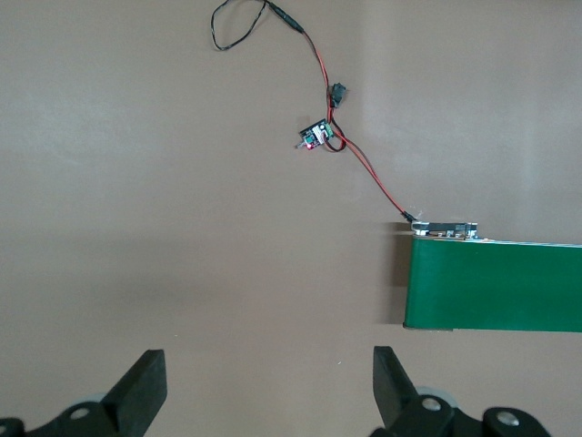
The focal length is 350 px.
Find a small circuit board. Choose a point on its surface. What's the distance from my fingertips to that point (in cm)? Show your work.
Where the fingertips would meet: pixel (271, 355), depth: about 16.4 cm
Small circuit board: pixel (318, 132), depth: about 59.3 cm
Ahead = object depth - fingertip depth = 59.3 - 16.4 = 42.9 cm
Right of the fingertips: about 5.2 cm
Down from the fingertips: about -21.4 cm
Total distance = sqrt(ahead^2 + right^2 + down^2) = sqrt(42.9^2 + 5.2^2 + (-21.4)^2) = 48.2 cm
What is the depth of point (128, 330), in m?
0.632
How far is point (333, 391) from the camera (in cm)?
66.4
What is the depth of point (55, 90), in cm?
57.7
